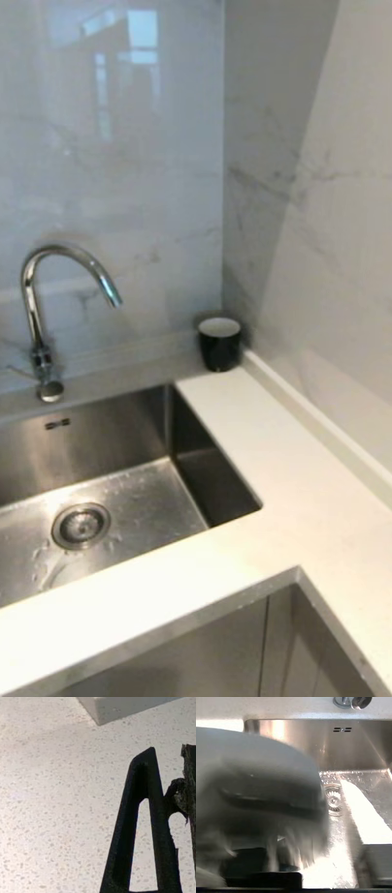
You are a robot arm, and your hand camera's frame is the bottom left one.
### i need the depth for the counter at (50, 730)
[centimetres] Number only.
54.3

### is pixel (72, 869) closer than 20 cm to the camera
(yes/no)
no

### What depth does the camera see pixel (96, 743) at, in centimetres? Number only.
51.2

### What's the distance to pixel (46, 881) from the camera position, in centimetres? Number only.
38.1

### how far away is pixel (94, 775) from the camera in this shot
[centimetres] Number only.
47.1

### What's the distance to pixel (49, 716) from the camera position, in centimetres? Number only.
56.6

### Now find how far pixel (94, 775) is from the counter at (50, 730). [centimetres] Number only.
10.9

### Depth reading at pixel (94, 702), in centimetres? Number only.
52.0

